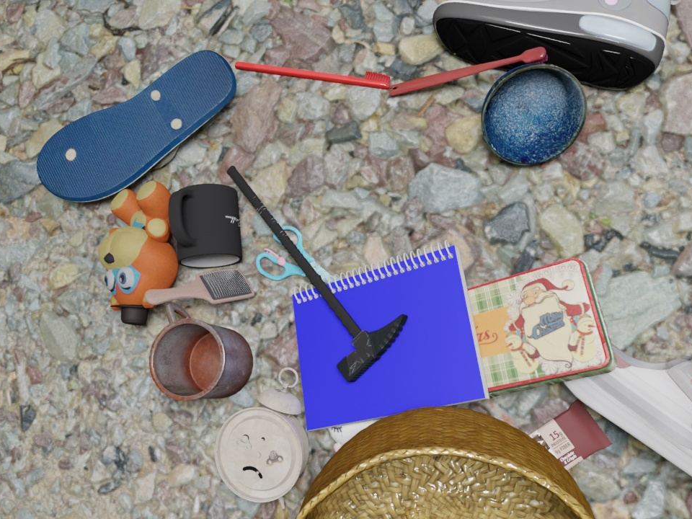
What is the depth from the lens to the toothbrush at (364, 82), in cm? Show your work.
Edges: (236, 62), (389, 82)
Physical span parallel to the image plane ~ 20.1 cm
Apparent span = sqrt((389 - 236)**2 + (82 - 62)**2) = 154 px
Focal length ~ 660 px
Distance from the camera = focal length * physical span / apparent span = 660 * 20.1 / 154 = 86.1 cm
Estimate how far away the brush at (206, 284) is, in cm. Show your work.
Edges: (144, 298), (248, 281)
Physical span parallel to the image plane ~ 12.5 cm
Apparent span = sqrt((248 - 144)**2 + (298 - 281)**2) = 105 px
Distance from the camera = focal length * physical span / apparent span = 660 * 12.5 / 105 = 78.6 cm
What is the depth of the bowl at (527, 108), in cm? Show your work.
Edges: (481, 114), (586, 114)
Physical span parallel to the image plane ~ 11.9 cm
Apparent span = 586 - 481 = 105 px
Distance from the camera = focal length * physical span / apparent span = 660 * 11.9 / 105 = 74.8 cm
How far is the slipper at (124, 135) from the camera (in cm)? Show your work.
Edges: (44, 185), (236, 77)
Physical span parallel to the image plane ~ 29.2 cm
Apparent span = sqrt((236 - 44)**2 + (185 - 77)**2) = 220 px
Distance from the camera = focal length * physical span / apparent span = 660 * 29.2 / 220 = 87.6 cm
